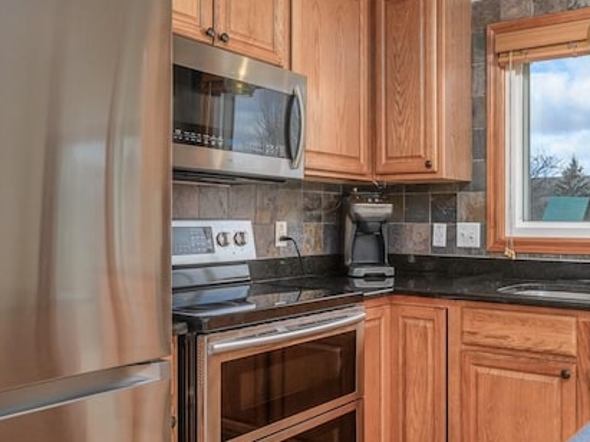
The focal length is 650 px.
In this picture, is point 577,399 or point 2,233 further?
point 577,399

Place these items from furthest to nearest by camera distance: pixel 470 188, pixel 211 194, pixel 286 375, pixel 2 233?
pixel 470 188 → pixel 211 194 → pixel 286 375 → pixel 2 233

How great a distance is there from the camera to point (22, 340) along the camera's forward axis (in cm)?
127

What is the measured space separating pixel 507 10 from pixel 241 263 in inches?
66.5

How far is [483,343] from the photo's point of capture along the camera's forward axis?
2.36m

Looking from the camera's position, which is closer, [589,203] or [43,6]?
[43,6]

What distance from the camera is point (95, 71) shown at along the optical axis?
4.58 ft

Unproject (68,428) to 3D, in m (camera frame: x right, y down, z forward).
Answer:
(-0.46, 0.42, 1.35)

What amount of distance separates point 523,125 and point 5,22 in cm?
236

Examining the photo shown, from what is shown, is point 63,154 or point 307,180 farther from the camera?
point 307,180

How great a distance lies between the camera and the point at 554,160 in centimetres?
291

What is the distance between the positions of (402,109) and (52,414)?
2040 mm

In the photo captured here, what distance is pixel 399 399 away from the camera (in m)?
2.56

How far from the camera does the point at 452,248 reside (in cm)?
307

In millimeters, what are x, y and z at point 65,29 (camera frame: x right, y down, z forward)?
(-449, -376, 1343)

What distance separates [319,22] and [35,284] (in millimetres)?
1799

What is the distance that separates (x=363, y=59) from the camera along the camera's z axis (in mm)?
2942

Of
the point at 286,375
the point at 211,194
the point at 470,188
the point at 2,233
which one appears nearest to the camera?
the point at 2,233

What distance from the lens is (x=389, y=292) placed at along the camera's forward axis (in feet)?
8.27

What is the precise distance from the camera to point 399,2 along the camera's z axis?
291 cm

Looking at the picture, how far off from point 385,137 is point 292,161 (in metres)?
0.71

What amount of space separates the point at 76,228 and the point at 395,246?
214 cm

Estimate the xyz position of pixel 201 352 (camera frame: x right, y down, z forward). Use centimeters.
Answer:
(-25, 35, 175)
